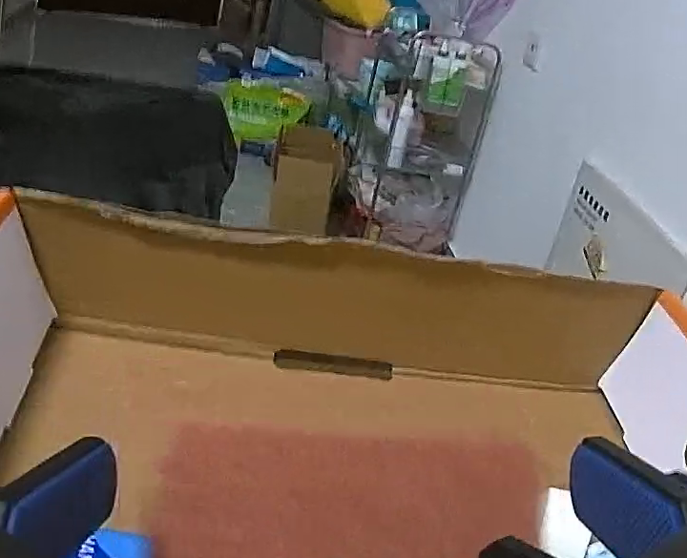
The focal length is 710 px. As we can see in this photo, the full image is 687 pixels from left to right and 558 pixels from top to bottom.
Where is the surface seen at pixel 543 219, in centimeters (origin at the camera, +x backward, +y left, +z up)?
(-151.4, -43.6, 12.8)

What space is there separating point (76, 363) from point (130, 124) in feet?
2.50

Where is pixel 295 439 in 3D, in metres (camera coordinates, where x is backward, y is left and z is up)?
(-0.301, 0.021, -0.069)

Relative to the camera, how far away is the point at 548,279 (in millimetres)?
333

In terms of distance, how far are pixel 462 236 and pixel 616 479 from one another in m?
1.87

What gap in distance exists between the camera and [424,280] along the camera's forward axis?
32.7cm

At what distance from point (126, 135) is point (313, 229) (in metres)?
1.02

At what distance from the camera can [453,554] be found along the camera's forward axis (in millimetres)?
263

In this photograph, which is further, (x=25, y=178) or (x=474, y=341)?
(x=25, y=178)

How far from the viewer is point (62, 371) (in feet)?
0.98

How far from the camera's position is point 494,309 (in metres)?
0.34

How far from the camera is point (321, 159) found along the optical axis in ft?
6.46

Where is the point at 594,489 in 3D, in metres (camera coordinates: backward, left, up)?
(-0.127, -0.048, -0.041)

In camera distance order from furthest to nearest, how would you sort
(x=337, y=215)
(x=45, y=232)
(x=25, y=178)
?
(x=337, y=215) > (x=25, y=178) > (x=45, y=232)

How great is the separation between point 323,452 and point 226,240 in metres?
0.10

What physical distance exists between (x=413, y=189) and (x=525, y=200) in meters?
0.44

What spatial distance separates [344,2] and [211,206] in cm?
153.7

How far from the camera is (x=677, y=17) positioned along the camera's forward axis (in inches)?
41.97

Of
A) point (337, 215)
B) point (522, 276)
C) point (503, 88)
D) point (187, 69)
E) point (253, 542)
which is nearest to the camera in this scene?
point (253, 542)

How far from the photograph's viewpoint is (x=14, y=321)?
0.28 m

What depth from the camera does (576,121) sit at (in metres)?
1.41

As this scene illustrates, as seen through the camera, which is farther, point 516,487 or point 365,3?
point 365,3

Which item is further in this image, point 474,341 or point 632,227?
point 632,227
